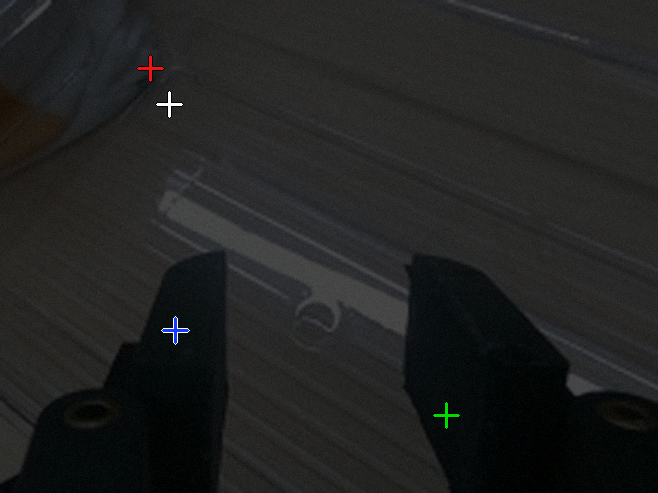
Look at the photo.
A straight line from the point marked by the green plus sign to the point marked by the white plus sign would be 0.232 metres long.
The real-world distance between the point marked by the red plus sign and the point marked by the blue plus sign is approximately 0.235 metres.
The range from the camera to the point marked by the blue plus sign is 0.081 metres.
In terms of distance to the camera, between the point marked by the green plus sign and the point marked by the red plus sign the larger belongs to the point marked by the red plus sign.
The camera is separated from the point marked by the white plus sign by 0.287 metres.
